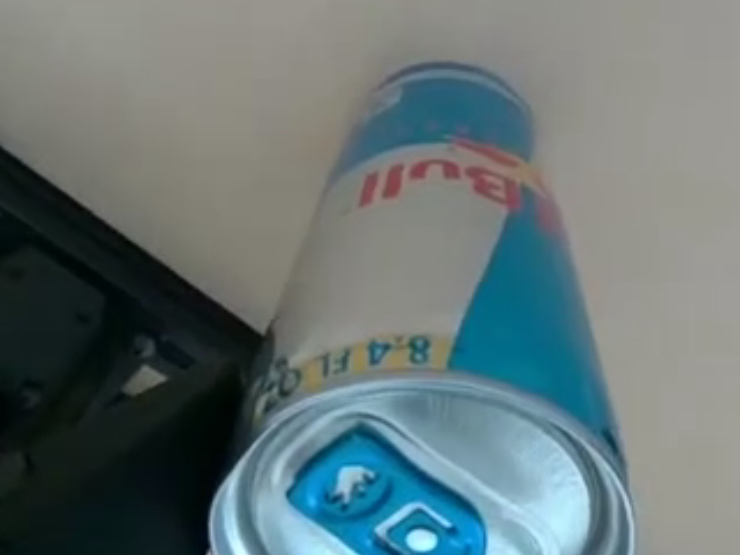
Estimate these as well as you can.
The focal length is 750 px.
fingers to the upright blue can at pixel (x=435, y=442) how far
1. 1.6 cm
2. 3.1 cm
1
